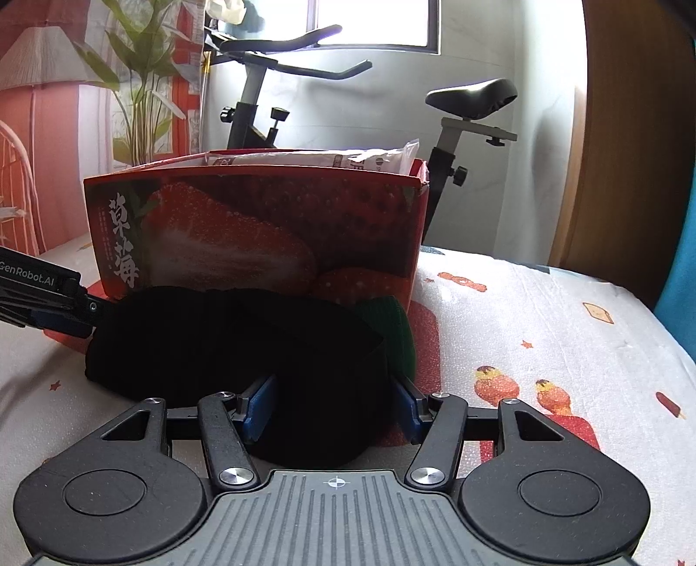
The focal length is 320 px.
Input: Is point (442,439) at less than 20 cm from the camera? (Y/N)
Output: Y
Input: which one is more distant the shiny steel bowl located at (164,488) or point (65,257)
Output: I'd need a view that shows the shiny steel bowl, and this one doesn't.
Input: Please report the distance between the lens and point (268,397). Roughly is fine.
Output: 12 cm
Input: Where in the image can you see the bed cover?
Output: (544,348)
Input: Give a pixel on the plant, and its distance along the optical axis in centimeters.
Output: (139,79), 50 cm
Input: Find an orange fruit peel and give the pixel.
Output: There isn't an orange fruit peel in this view.
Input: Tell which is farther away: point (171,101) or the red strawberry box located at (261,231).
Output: point (171,101)
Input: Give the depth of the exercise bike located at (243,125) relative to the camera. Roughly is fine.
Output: 85 cm
